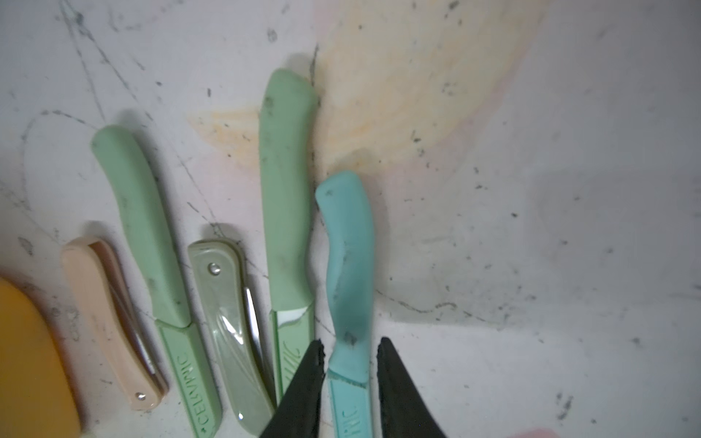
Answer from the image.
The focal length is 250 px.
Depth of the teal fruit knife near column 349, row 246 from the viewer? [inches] 3.5
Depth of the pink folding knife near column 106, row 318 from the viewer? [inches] 4.9
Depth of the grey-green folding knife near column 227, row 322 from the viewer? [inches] 4.3
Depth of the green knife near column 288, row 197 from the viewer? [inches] 3.5
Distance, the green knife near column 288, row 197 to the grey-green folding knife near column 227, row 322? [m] 0.064
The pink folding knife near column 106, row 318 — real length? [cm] 9.9
